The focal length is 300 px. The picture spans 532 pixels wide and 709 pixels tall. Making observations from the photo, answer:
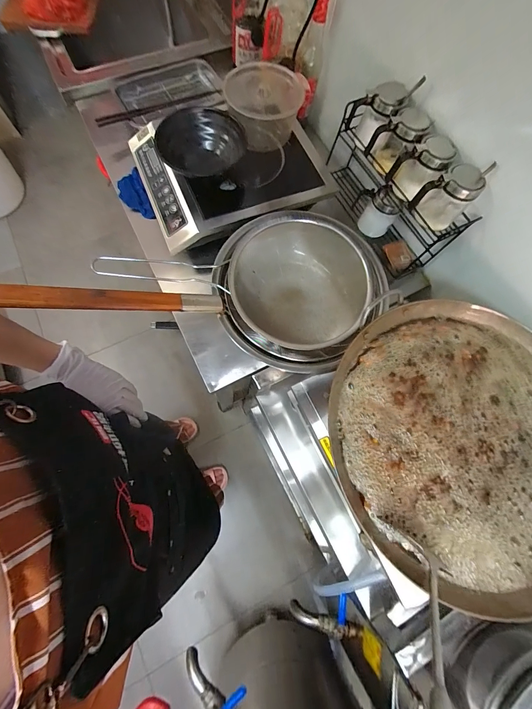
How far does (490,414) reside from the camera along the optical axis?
1.813 feet

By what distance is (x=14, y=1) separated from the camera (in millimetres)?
860

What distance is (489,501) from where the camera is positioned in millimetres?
515

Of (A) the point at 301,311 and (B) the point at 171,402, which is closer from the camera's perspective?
(A) the point at 301,311

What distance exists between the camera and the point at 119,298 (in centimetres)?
46.8

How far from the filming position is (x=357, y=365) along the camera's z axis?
554 millimetres

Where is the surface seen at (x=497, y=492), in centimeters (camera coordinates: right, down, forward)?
(36.1, 21.3, 51.9)

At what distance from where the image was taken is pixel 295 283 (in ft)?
2.313

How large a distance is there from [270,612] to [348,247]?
51.04 inches

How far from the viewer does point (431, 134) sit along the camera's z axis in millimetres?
581

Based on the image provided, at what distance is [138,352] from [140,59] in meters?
1.075

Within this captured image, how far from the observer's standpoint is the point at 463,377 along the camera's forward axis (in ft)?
1.871

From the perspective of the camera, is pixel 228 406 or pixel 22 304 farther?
pixel 228 406

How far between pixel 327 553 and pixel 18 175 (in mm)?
2391

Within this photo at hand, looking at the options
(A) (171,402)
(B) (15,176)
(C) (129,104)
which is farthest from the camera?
(B) (15,176)

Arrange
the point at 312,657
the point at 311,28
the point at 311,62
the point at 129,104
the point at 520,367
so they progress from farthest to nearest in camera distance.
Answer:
the point at 312,657 → the point at 129,104 → the point at 311,62 → the point at 311,28 → the point at 520,367

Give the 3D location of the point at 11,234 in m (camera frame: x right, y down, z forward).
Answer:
(-1.360, -0.643, 1.507)

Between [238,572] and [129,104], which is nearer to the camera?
[129,104]

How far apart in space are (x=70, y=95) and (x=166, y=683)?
76.55 inches

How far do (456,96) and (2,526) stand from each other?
0.911 m

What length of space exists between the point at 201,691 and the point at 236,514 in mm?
527

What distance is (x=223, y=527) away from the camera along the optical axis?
1250 millimetres

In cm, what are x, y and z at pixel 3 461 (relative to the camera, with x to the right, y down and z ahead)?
(-20.2, 8.1, 22.8)
